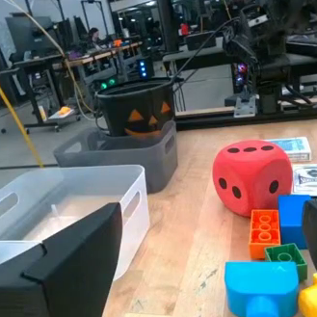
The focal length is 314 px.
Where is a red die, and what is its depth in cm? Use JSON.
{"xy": [253, 177], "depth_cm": 36.1}
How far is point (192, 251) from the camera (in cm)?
36.3
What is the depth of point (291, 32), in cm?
53.8
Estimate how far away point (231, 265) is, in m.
0.289
